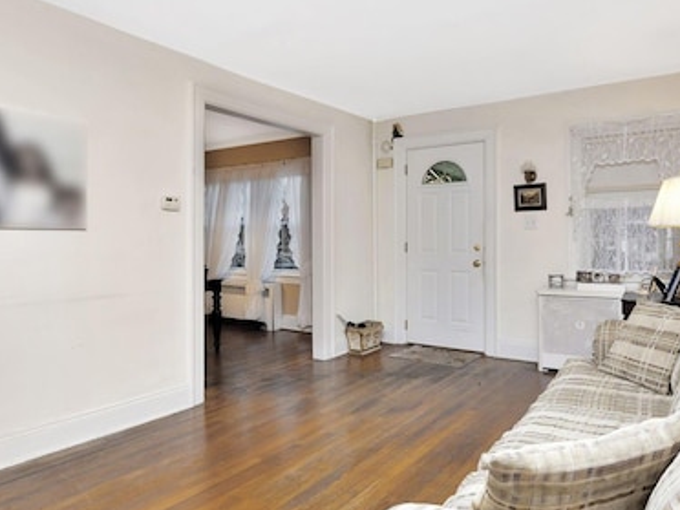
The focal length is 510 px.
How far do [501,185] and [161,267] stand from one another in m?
2.95

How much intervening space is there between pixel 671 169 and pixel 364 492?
336cm

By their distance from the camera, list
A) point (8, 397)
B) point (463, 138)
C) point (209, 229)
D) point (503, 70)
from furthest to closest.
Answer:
1. point (209, 229)
2. point (463, 138)
3. point (503, 70)
4. point (8, 397)

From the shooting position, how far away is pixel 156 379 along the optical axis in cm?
334

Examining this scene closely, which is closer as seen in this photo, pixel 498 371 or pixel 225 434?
pixel 225 434

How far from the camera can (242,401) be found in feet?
11.7

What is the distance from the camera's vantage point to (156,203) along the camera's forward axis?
3.35 meters

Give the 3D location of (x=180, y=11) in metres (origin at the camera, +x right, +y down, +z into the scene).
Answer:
(-0.85, -1.32, 2.93)

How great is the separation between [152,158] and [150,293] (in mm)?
842

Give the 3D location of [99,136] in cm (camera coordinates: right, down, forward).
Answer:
(-134, -67, 308)

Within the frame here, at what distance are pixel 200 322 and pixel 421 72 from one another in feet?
7.95

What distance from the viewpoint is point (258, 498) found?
86.8 inches

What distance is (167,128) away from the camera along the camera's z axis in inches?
134

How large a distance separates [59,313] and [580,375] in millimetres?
2697

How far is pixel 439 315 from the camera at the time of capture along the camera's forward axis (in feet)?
16.4

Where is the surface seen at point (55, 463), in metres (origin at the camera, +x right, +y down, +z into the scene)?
(-1.40, 1.04, 2.68)

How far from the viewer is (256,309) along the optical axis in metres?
6.71

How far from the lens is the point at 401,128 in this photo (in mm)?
5187

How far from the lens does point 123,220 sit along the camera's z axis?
3186 mm

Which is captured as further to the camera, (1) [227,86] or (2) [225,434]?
(1) [227,86]

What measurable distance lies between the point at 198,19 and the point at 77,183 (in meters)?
1.13

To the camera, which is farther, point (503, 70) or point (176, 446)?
point (503, 70)

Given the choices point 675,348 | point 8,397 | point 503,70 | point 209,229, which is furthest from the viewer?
point 209,229
